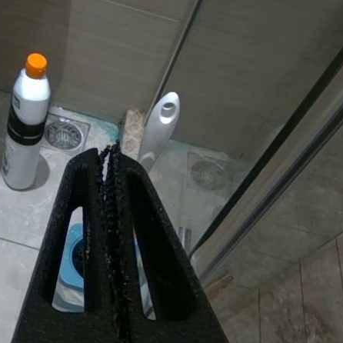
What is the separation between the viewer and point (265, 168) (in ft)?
1.248

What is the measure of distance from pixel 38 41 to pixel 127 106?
0.234m

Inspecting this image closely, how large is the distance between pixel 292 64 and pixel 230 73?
104 millimetres

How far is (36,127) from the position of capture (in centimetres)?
78.6

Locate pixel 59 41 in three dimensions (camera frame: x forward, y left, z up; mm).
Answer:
(953, 218, 256)

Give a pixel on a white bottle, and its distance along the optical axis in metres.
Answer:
[26, 128], 0.780 metres

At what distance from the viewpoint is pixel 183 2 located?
88.8cm

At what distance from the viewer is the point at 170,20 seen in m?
0.916

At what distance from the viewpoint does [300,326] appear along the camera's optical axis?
930mm

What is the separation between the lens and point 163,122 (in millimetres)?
494

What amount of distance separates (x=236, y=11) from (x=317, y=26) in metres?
0.128

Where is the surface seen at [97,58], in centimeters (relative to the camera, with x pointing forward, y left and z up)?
(98.0, 14.6, 22.5)

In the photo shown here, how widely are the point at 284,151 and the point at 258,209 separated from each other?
53mm

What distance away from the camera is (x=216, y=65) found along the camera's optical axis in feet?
3.109

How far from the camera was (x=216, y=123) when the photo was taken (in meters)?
1.042
